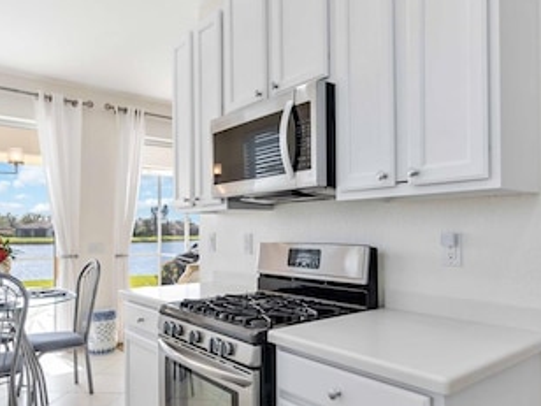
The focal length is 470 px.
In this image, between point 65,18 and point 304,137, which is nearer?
point 304,137

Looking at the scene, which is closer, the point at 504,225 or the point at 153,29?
the point at 504,225

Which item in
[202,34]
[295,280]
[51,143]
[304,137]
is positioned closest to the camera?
[304,137]

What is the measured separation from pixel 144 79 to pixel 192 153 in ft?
8.04

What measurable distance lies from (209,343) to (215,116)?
1268mm

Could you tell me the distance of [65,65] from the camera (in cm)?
445

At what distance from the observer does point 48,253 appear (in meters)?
4.81

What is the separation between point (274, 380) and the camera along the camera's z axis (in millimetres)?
1519

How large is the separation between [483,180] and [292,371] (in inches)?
31.8

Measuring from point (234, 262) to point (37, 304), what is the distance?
1417mm

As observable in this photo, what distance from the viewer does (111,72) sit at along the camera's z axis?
15.2 ft

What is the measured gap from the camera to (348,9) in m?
1.77

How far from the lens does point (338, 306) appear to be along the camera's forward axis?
1942mm

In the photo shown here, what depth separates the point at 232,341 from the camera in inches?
63.0

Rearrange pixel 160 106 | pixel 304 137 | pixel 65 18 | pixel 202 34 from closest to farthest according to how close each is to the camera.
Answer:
pixel 304 137 < pixel 202 34 < pixel 65 18 < pixel 160 106

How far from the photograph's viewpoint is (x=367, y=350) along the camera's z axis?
4.17 feet

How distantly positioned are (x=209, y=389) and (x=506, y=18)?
61.8 inches

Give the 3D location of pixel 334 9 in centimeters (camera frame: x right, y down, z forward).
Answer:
(25, -73, 184)

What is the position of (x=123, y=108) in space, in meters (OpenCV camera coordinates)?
(-1.59, -1.02, 5.23)

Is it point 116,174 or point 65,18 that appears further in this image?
point 116,174

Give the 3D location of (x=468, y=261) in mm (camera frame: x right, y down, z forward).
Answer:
(700, 208, 1654)

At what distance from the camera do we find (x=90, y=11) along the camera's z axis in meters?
3.39

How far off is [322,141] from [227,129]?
2.18ft
